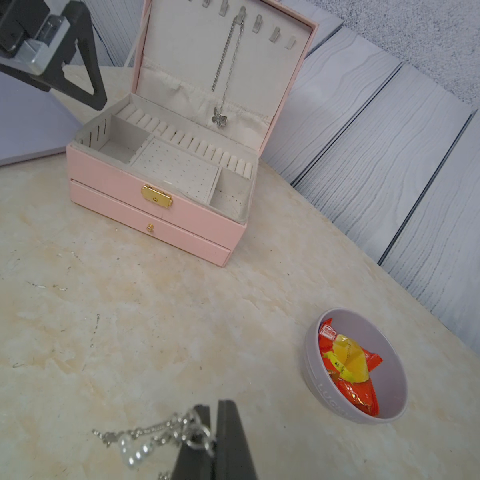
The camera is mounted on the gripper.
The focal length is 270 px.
Which of the butterfly pendant located at (217, 119) or the red snack packet located at (359, 392) has the larger y coordinate if y increases upward in the image?

the butterfly pendant

For the longest reach from an image edge to the pink jewelry box located at (161, 169), should the arm enter from the left or right edge?

right

To slide the red snack packet located at (359, 392) away from the centre of the photo, which side of it should you push on, right or left?

left

